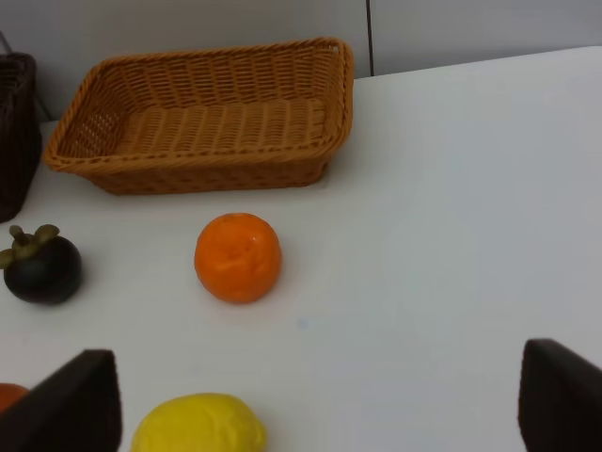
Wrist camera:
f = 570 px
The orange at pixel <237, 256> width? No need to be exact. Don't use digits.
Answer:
seven centimetres
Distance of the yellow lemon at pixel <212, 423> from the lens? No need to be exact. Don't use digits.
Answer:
thirty-four centimetres
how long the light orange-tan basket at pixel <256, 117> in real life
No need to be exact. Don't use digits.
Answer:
twenty-eight centimetres
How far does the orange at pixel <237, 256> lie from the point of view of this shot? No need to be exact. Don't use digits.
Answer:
forty-five centimetres
